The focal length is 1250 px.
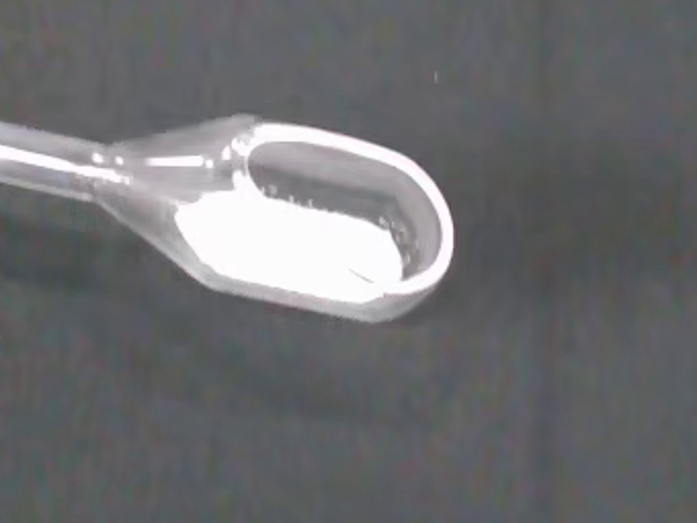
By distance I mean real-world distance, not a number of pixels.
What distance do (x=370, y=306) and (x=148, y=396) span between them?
1.91 inches

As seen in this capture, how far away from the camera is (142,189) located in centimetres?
25.6

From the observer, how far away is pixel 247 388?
249 millimetres

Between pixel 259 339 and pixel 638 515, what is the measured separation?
0.275 feet

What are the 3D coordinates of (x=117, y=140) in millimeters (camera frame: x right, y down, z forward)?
(-50, -26, 277)

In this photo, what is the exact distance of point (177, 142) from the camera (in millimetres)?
264

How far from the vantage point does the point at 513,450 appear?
249mm

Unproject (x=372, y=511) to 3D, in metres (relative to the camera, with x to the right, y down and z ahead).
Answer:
(0.005, 0.048, 0.238)

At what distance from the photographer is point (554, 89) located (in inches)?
11.89

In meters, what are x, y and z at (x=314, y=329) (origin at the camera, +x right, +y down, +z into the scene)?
(-0.007, 0.014, 0.258)

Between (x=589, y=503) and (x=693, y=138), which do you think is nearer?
(x=589, y=503)

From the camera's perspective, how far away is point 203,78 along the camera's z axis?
289 millimetres

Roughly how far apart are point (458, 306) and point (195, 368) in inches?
2.25

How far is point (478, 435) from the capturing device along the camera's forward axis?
250mm

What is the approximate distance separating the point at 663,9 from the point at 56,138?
157 mm

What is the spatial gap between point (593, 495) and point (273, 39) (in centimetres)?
13.0

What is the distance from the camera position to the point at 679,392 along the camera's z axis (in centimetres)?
26.1

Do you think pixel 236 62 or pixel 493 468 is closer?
pixel 493 468

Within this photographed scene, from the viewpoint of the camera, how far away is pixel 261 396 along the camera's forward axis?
0.249 metres

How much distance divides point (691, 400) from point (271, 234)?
9.5 centimetres
